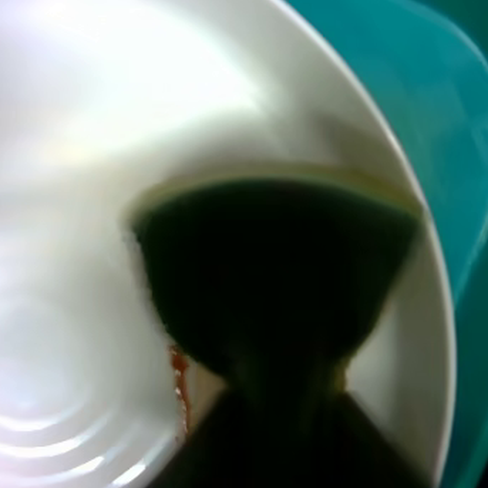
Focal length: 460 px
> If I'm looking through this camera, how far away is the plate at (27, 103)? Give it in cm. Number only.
10.6
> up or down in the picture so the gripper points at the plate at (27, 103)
up
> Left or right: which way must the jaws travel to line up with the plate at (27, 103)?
left
